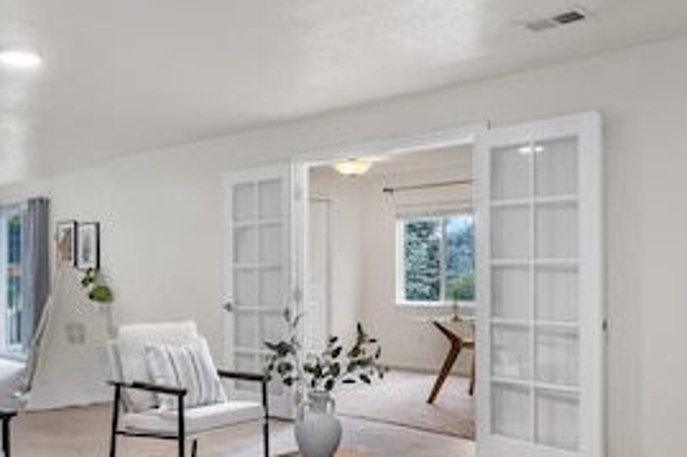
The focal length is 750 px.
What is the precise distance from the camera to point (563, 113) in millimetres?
4310

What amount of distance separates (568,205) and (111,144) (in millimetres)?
4174

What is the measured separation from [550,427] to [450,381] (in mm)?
3521

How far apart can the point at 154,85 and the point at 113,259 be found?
351 cm

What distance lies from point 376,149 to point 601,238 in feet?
5.66

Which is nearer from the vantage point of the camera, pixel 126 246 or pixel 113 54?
pixel 113 54

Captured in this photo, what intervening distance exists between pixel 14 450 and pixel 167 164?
314cm

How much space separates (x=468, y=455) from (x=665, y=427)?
1.29 m

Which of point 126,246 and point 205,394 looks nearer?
point 205,394

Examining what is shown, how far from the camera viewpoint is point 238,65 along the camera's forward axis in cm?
412

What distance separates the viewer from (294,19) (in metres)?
3.39

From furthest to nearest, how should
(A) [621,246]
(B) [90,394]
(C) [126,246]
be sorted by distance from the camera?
(C) [126,246]
(B) [90,394]
(A) [621,246]

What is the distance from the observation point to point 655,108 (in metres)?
3.98

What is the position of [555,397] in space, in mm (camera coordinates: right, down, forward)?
(1173, 952, 4306)

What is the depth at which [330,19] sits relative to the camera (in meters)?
3.40

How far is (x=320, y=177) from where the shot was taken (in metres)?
8.68

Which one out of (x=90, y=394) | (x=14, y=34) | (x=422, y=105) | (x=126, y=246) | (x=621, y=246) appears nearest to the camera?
(x=14, y=34)

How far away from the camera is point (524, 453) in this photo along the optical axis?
4391 mm

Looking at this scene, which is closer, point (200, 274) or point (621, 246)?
point (621, 246)

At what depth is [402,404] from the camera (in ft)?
21.5

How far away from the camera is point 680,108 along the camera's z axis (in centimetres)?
390

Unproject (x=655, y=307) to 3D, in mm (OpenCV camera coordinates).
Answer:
(1575, 409, 3977)

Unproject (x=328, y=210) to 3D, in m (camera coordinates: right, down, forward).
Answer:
(-0.21, -0.21, 8.88)
